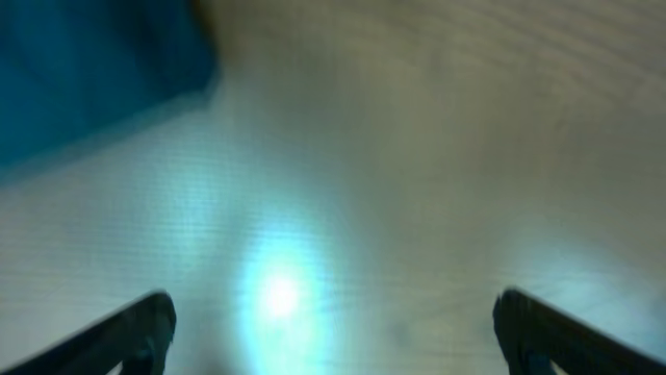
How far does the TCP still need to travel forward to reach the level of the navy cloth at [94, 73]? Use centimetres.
11.4

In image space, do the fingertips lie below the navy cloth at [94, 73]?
yes

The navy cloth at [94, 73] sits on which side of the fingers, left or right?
left

